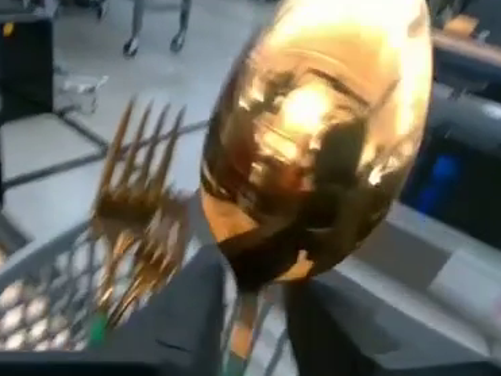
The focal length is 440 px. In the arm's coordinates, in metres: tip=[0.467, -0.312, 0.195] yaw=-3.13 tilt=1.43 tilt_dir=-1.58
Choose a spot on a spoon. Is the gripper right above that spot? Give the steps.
Spoon: pixel (320, 115)
Going straight down, the gripper lands at: (255, 260)
Offset right in the image ≈ 0.001 m
Offset up in the image ≈ -0.021 m, ignoring height (the point only appears above the landing spot because of the viewpoint)
Image right, in the arm's axes = (cos(yaw), sin(yaw)) = (cos(-3.13), sin(-3.13)) = (-1.000, -0.012)
Image up, in the arm's axes = (-sin(yaw), cos(yaw)) = (0.012, -1.000)
Move = offset right · image right + offset up · image up = 0.001 · (-1.000, -0.012) + (-0.021) · (0.012, -1.000) = (-0.001, 0.021) m
New position = tip + move = (0.467, -0.312) + (-0.001, 0.021) = (0.466, -0.291) m
Length of the move = √((-0.001)² + 0.021²) = 0.021 m
Lined up (within 0.02 m)? 0.021 ≥ 0.02, so no
